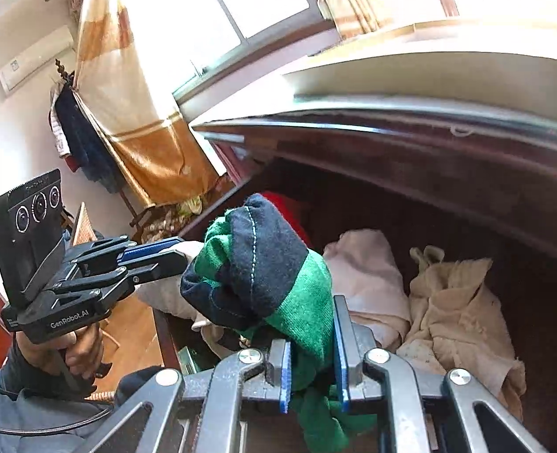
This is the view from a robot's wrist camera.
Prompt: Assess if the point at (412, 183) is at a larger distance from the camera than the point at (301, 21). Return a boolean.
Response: false

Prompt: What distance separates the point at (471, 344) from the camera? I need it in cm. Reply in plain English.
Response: Maybe 10.7 centimeters.

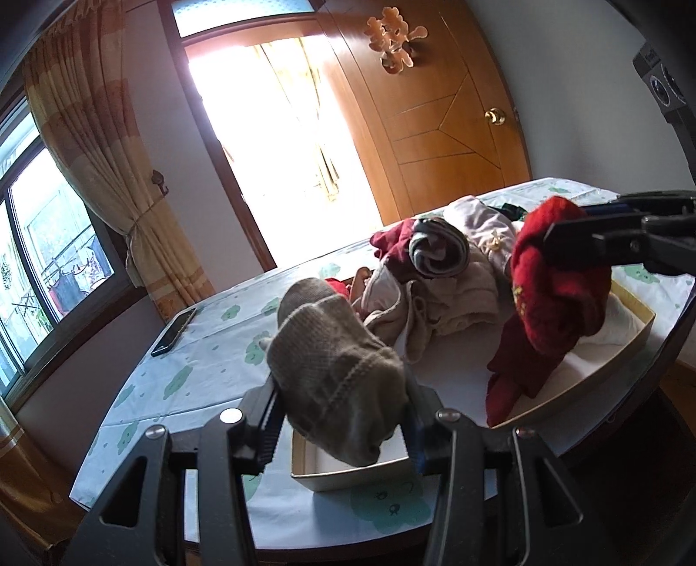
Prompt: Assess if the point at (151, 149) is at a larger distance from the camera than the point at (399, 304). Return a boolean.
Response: true

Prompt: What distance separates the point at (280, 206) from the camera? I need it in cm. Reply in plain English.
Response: Maybe 269.6 centimeters.

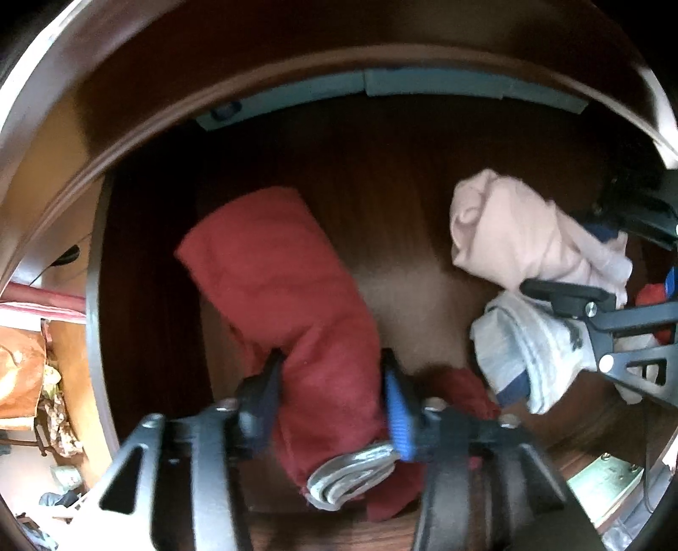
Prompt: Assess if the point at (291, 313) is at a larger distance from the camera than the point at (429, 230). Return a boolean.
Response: false

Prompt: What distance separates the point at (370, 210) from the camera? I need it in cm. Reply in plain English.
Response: Maybe 17.6 centimeters.

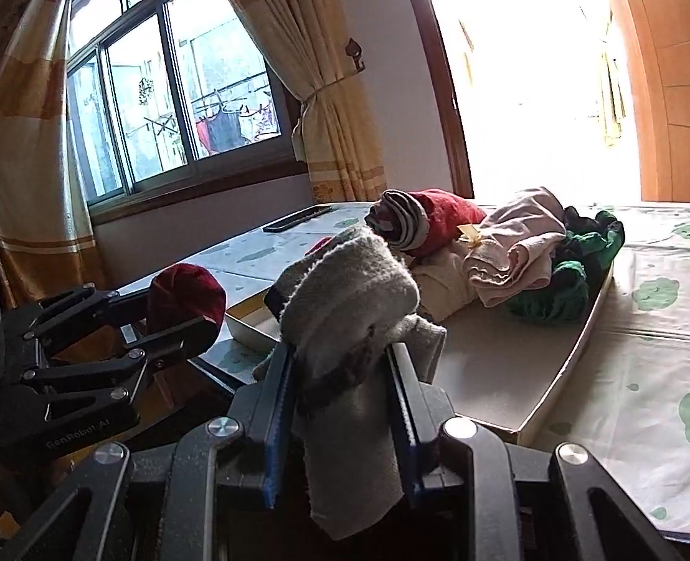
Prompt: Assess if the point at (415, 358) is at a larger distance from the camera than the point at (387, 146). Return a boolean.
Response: false

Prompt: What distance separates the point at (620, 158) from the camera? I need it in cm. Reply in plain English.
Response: Maybe 227.0 centimeters.

